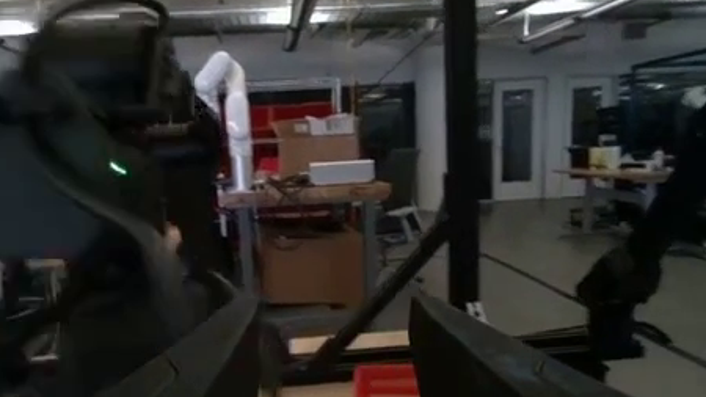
How far is pixel (505, 182) from me, looking through this camera? approx. 5.5m
What's the depth of pixel (618, 328) in this frame? approx. 0.8m
Distance from pixel (559, 206) to pixel (618, 328)? approx. 5.1m
